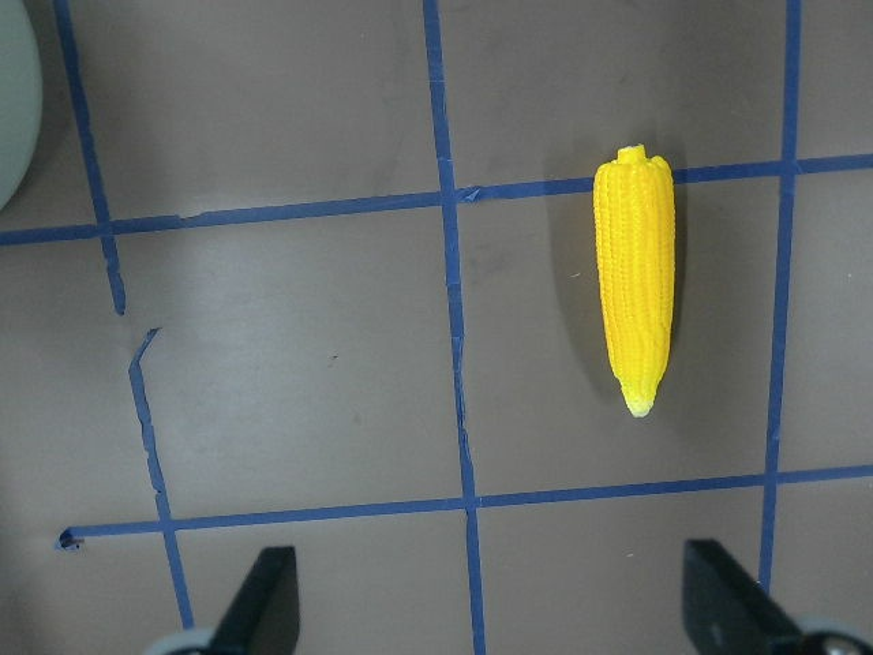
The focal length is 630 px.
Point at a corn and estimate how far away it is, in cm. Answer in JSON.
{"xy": [634, 212], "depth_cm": 40.0}
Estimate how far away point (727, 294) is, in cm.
46.1
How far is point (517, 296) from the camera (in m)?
0.461
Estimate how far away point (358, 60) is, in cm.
41.9
